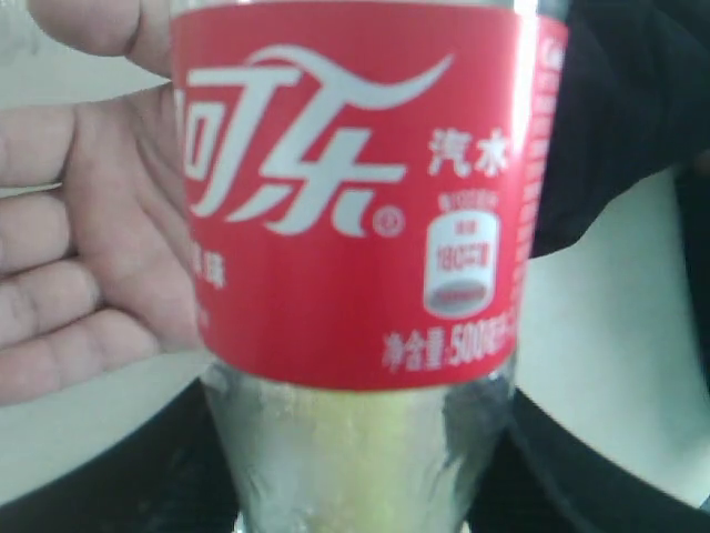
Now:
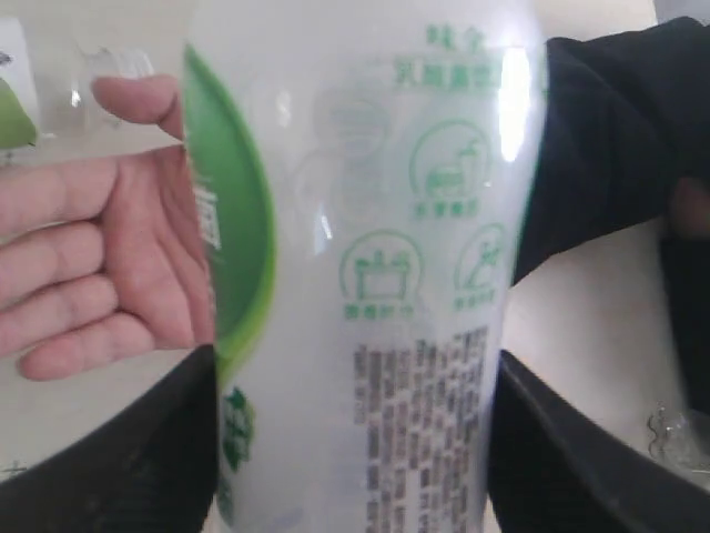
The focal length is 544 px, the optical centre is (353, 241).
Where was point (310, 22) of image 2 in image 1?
out of view
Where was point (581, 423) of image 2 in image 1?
on the gripper
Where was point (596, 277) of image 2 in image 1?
[614, 221]
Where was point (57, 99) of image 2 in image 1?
out of view
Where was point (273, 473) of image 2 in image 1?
out of view
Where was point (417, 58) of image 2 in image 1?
out of view
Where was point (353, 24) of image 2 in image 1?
out of view
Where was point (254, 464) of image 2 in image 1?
out of view
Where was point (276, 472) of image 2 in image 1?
out of view
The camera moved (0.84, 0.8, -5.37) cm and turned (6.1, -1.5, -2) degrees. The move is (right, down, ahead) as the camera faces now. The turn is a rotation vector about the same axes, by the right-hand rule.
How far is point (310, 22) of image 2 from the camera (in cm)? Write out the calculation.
In image 1: out of view, so can't triangulate
Depth ≈ 7.2 cm
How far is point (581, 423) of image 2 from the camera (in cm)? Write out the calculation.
In image 1: it moves with the camera, so can't triangulate
Depth ≈ 8.7 cm
